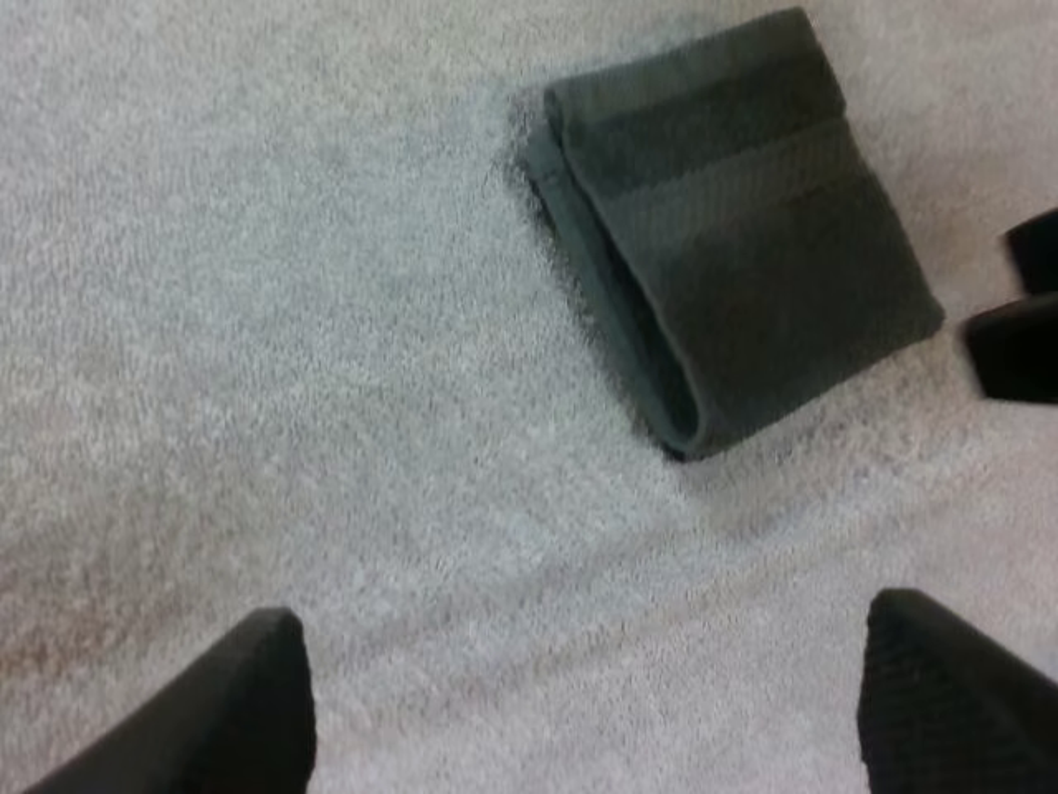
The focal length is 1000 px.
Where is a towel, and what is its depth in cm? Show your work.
Pixel: (729, 230)
Edges: (650, 59), (810, 399)
Span in pixels = sqrt((810 - 650)^2 + (399 - 59)^2) = 376 px
True span: about 14.3 cm
Distance = focal length * true span / span in pixels = 1000 * 14.3 / 376 = 38.0 cm
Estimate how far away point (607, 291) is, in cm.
37.2
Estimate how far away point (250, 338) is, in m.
0.328
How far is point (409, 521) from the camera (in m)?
0.340
